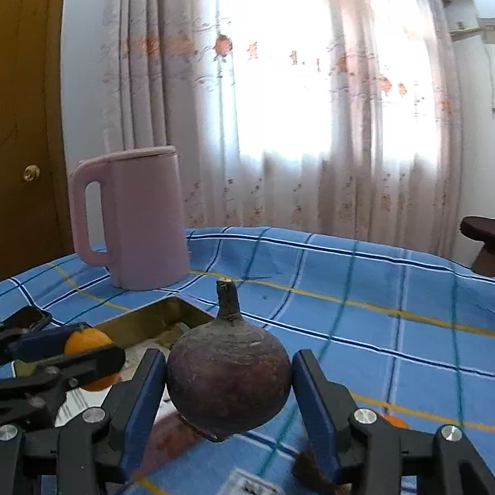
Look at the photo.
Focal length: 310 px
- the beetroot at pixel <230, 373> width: 4.5 centimetres
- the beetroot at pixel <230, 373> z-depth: 10.1 centimetres
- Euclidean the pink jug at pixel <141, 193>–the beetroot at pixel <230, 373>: 37.9 centimetres
